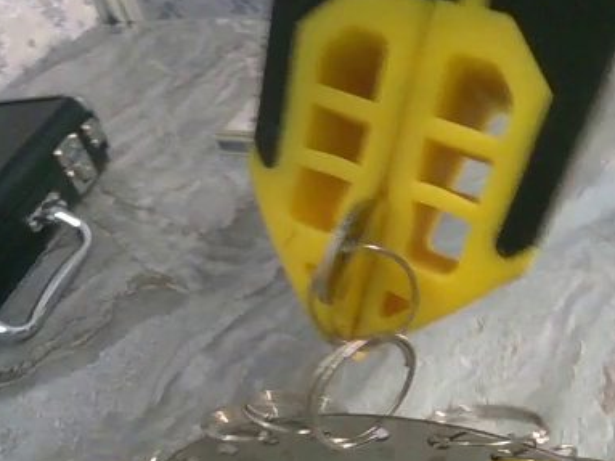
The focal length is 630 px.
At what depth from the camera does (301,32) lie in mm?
101

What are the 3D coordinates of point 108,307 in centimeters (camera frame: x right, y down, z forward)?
(-12.4, 4.8, 38.9)

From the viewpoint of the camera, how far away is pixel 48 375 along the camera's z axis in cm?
35.6

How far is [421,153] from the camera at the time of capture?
98 millimetres

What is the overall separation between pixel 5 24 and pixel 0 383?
0.518 m

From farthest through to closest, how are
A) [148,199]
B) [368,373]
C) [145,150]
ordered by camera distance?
[145,150]
[148,199]
[368,373]

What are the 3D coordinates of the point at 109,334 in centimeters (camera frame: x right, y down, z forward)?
(-11.7, 6.2, 37.0)

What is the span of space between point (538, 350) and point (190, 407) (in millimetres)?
174

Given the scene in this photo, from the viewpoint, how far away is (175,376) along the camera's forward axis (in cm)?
33.4

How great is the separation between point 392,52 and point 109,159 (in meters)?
0.468

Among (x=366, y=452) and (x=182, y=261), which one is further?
(x=182, y=261)

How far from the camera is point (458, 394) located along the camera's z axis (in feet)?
0.948

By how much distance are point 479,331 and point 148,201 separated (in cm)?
26.6

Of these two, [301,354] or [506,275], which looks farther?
[301,354]

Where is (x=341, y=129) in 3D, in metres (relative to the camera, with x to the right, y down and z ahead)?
(0.006, -0.017, 0.109)

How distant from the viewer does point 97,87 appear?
65.2 cm

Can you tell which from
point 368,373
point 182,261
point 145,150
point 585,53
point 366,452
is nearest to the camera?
point 585,53

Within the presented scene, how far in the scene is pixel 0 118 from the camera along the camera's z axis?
482mm

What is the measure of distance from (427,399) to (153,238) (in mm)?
227

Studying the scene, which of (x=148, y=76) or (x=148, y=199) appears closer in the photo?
(x=148, y=199)

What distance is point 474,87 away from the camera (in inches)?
3.82

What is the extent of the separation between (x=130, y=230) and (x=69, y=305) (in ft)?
0.240

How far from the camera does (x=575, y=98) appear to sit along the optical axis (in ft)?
0.282
